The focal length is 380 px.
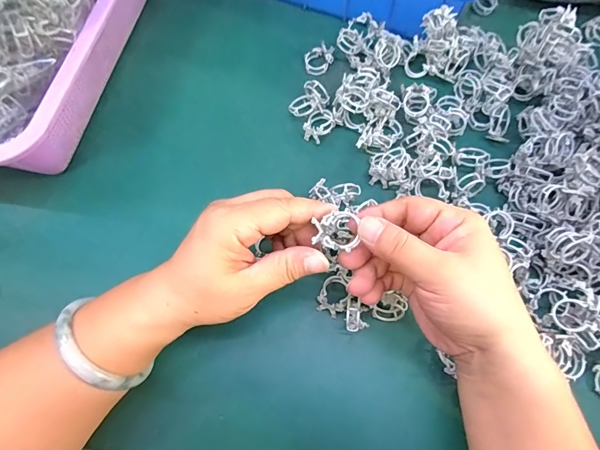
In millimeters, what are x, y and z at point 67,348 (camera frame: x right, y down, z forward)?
(-136, 72, 224)

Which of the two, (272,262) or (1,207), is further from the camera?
(1,207)

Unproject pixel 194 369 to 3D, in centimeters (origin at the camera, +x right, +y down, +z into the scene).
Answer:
(-7.9, 10.9, 28.6)

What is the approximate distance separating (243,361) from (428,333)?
0.456 feet

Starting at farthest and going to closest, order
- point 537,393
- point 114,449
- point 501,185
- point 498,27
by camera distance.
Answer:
1. point 498,27
2. point 501,185
3. point 114,449
4. point 537,393

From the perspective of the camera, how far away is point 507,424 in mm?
207

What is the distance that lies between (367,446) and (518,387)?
12.1 cm

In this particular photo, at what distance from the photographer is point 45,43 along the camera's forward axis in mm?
294

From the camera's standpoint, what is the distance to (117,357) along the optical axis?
0.230m

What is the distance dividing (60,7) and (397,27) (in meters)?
0.306

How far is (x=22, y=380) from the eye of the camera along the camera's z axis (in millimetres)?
221

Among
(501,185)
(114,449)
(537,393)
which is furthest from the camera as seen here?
(501,185)

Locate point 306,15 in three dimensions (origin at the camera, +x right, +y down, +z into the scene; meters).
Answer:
(0.007, -0.232, 0.417)

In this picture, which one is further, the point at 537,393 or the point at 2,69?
the point at 2,69

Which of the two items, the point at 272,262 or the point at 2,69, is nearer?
the point at 272,262

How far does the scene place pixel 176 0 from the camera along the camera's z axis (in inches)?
16.60

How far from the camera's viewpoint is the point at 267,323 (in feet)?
0.975

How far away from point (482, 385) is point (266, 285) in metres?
0.139

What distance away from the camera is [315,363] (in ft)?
0.945

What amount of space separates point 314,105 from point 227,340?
0.727 feet

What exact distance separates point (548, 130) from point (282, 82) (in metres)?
0.252

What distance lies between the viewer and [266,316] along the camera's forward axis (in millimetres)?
299

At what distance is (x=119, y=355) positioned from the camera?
0.754ft
